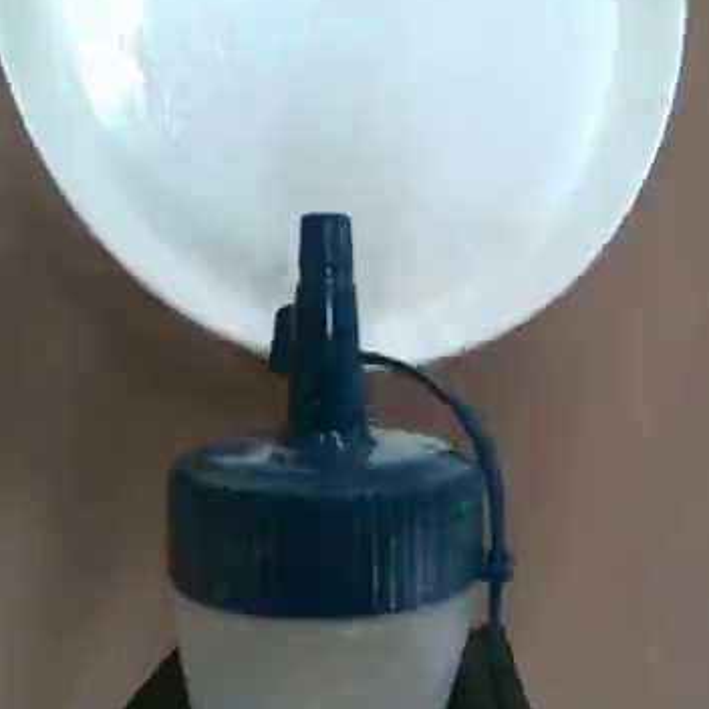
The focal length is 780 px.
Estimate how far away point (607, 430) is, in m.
0.281
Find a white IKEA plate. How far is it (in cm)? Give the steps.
Position in the image: (454, 83)
Endpoints: (33, 140), (661, 140)
Span in the image = 661 - 33 = 628 px
Physical span ≈ 17.1 cm
Depth = focal length · physical span / span in the image = 780 · 17.1 / 628 = 21.2 cm
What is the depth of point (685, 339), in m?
0.283
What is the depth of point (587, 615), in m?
0.300
